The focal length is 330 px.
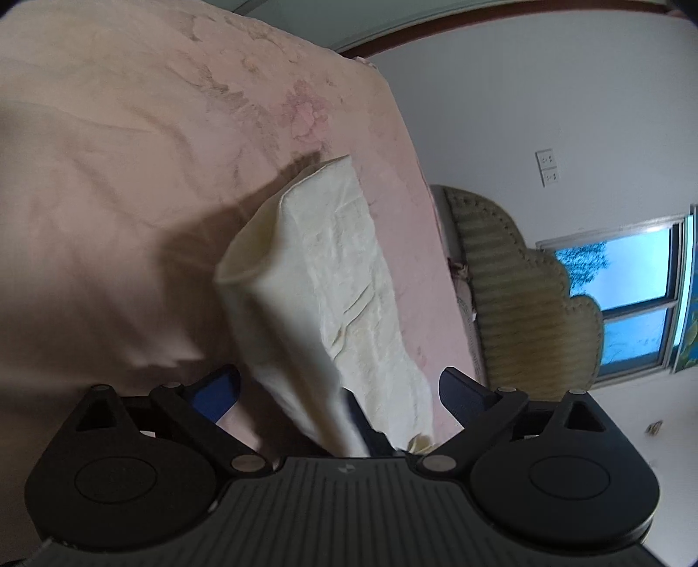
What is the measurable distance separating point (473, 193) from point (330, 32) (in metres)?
0.927

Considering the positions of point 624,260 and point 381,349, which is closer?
point 381,349

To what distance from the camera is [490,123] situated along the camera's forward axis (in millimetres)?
1183

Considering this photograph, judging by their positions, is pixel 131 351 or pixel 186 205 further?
pixel 186 205

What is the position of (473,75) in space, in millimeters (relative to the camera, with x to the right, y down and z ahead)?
(551, -954, 1093)

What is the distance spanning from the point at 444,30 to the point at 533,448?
1556 millimetres

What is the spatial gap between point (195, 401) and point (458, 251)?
1539 millimetres

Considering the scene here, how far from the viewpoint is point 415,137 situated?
132.0cm

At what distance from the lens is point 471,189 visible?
1355 mm

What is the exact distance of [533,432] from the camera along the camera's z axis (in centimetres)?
7.8

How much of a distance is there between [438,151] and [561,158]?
592 mm

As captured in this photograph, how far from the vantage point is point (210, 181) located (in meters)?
0.139

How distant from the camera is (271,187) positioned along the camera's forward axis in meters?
0.178

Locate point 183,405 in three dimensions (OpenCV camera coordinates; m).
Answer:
(-0.046, 0.031, 0.080)

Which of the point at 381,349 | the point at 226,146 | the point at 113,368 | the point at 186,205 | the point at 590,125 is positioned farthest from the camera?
the point at 590,125

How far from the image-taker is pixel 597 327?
1416 mm

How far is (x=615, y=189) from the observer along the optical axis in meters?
1.101
